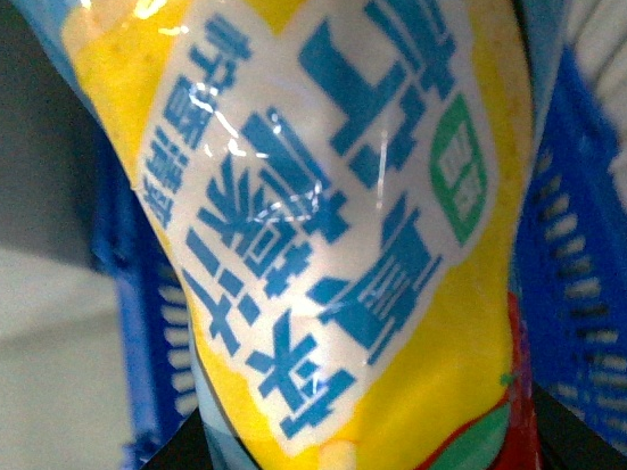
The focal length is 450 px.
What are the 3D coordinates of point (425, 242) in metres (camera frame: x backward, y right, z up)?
(-0.059, 0.015, -0.001)

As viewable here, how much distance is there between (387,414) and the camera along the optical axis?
0.195 feet

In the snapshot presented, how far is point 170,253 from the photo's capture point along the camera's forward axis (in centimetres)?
6.8

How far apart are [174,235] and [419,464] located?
4.7cm

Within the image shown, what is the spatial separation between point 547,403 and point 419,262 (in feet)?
0.125

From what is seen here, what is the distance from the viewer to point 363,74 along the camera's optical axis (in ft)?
0.172

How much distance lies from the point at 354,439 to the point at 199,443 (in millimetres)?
24

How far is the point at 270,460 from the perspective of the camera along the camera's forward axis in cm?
6.2

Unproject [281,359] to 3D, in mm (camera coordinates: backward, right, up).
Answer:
(-61, -4, -17)

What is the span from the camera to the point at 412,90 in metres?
0.054

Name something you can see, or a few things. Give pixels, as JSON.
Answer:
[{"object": "drink", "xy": [343, 228]}]

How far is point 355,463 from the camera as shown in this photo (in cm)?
5.9

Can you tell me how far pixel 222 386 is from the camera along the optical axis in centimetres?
6.6

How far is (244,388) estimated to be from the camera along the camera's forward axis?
0.064 metres
